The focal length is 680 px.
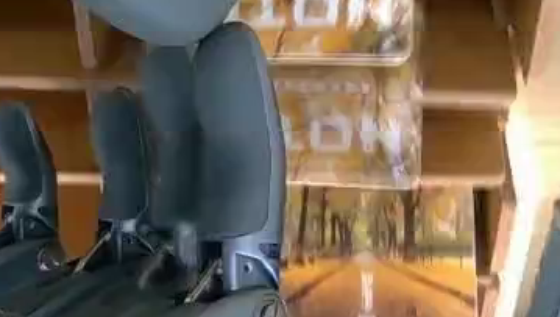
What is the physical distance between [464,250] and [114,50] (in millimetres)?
106

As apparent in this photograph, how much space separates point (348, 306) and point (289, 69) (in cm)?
6.6

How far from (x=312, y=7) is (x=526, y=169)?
0.216 metres

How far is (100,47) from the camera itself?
17.0 cm

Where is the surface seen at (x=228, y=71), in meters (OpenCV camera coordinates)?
(-0.010, -0.017, 0.130)

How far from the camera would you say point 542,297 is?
0.400 metres

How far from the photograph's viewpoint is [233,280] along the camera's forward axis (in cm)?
13.0

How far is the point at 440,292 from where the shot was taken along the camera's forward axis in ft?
0.586

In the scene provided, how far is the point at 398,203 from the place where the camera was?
187 millimetres

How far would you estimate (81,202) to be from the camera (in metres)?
0.234

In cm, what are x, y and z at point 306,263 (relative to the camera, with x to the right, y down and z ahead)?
(0.7, 2.9, 18.4)

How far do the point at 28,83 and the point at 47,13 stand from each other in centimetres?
2.4

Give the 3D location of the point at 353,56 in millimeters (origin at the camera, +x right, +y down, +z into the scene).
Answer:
(15, -21, 146)

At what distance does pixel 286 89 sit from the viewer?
15.7 centimetres

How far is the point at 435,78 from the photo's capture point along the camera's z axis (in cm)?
16.6

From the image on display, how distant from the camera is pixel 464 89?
0.164m

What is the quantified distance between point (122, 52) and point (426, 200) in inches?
3.56
